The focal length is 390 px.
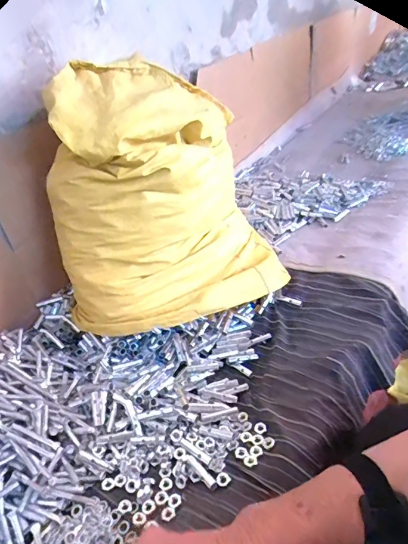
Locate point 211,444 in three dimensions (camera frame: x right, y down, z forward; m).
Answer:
(0.009, 0.197, 0.442)

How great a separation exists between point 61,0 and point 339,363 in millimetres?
645

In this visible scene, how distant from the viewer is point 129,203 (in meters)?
0.498

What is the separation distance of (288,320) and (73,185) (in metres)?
0.363

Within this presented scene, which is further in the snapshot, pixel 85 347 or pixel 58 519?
pixel 85 347

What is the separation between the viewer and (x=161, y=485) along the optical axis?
418mm

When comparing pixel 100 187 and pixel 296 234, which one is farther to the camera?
pixel 296 234

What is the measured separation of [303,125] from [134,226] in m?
0.915

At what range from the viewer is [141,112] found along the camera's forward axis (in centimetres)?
47.2

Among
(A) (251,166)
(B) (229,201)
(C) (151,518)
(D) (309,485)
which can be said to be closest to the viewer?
(D) (309,485)

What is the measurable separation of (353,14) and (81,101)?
1.168 meters

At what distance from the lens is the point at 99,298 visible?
539mm

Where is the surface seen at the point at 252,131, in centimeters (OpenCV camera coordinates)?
(15.1, -44.2, 121.7)

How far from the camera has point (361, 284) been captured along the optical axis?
2.061 feet

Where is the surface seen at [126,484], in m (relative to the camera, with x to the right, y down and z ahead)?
(-0.084, 0.231, 0.422)

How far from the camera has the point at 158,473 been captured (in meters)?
0.428

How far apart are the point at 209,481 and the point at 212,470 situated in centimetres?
1.4

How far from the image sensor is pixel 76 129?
458 mm

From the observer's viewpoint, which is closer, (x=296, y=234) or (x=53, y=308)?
(x=53, y=308)

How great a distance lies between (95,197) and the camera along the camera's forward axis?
49.5 centimetres

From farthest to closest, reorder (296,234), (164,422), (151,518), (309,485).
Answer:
(296,234)
(164,422)
(151,518)
(309,485)

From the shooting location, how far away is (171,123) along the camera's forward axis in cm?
49.3

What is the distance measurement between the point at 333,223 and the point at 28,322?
615 millimetres
